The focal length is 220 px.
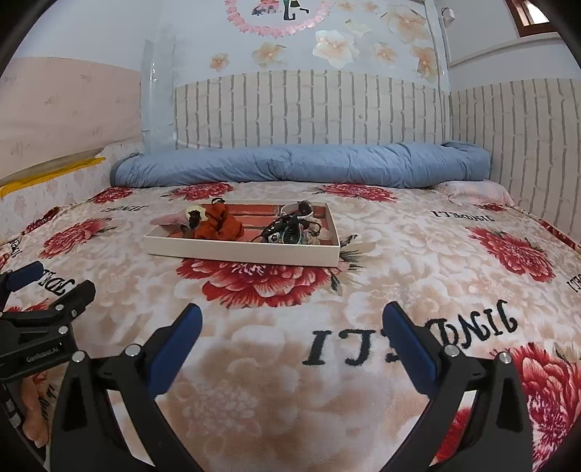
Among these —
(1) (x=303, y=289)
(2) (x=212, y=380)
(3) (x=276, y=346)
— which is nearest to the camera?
(2) (x=212, y=380)

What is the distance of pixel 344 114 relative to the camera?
1143mm

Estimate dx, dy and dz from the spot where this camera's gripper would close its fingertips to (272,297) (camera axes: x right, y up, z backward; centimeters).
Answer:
(-2.3, -3.5, -13.5)

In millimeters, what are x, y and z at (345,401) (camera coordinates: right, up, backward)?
(41, -124, -134)

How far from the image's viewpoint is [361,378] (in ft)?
0.504

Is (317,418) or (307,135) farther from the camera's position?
(307,135)

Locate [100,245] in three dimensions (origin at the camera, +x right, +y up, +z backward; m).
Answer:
(-0.422, -0.016, -0.362)

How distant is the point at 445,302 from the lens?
22.5 centimetres

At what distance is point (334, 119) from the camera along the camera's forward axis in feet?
3.805

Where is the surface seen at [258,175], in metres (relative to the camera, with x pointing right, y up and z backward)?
(-0.136, 0.259, -0.896)

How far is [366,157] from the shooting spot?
86.7 centimetres

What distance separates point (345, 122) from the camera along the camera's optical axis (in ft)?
3.810

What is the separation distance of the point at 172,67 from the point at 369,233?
1.606 m

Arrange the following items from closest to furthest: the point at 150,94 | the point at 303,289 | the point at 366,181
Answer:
1. the point at 303,289
2. the point at 366,181
3. the point at 150,94

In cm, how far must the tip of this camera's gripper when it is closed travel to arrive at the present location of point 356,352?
10.5

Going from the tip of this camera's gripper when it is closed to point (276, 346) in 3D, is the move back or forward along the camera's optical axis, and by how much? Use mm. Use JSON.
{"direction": "forward", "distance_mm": 63}

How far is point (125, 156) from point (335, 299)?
1.422 m

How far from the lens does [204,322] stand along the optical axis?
0.213 m

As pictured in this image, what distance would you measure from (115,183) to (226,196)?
0.822m

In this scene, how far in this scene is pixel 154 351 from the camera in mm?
64

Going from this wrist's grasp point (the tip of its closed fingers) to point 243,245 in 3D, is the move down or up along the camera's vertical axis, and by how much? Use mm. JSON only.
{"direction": "up", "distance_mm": 26}

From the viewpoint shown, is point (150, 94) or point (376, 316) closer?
point (376, 316)

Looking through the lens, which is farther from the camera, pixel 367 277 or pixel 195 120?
pixel 195 120

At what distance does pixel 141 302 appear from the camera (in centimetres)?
23.2

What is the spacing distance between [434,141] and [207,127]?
4.797 ft

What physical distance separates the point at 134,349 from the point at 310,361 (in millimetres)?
153

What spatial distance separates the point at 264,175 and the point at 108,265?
706mm
